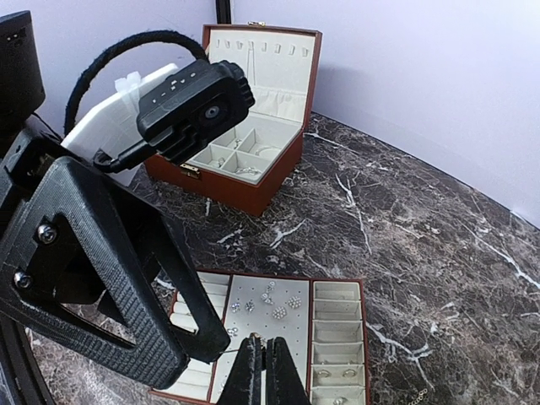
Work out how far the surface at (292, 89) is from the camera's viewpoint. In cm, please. 48.1 centimeters.
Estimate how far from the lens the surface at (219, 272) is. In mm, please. 328 millimeters.
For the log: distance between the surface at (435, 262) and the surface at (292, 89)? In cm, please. 36.7 centimeters.
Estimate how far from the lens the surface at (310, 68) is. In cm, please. 45.1 centimeters.
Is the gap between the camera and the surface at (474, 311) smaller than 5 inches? No.
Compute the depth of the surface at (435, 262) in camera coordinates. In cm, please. 35.2 centimeters.
